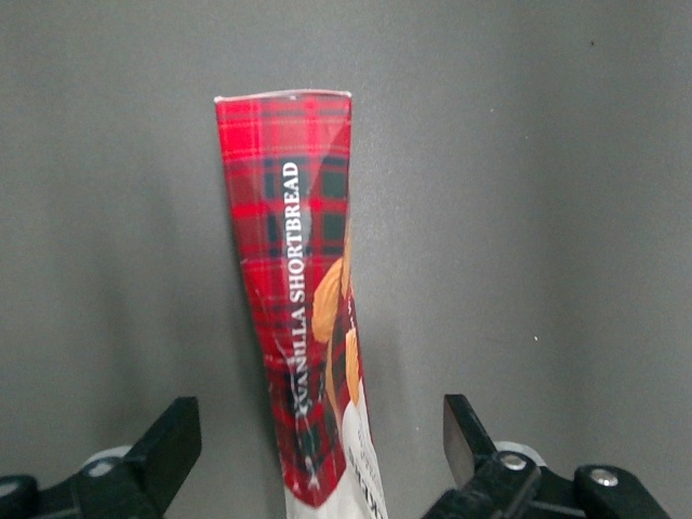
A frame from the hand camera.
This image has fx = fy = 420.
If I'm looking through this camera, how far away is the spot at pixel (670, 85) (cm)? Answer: 25.3 cm
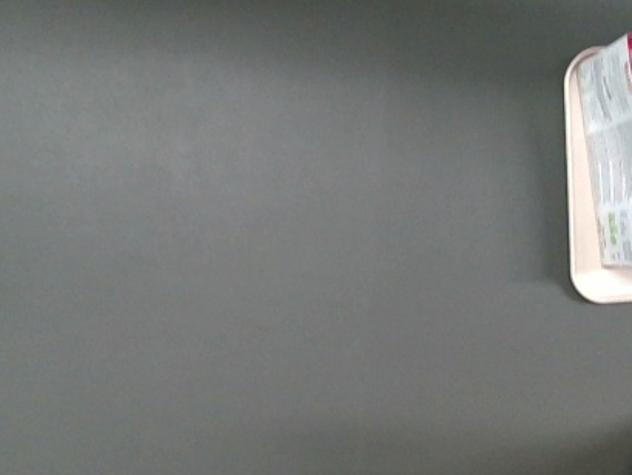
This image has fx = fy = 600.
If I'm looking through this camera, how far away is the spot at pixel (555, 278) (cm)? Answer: 65.6 cm
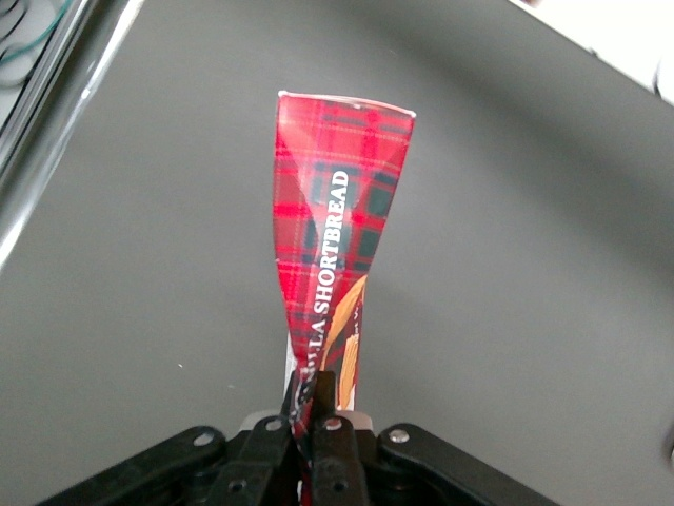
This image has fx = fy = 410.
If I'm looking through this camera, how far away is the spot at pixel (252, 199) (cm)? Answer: 59.1 cm
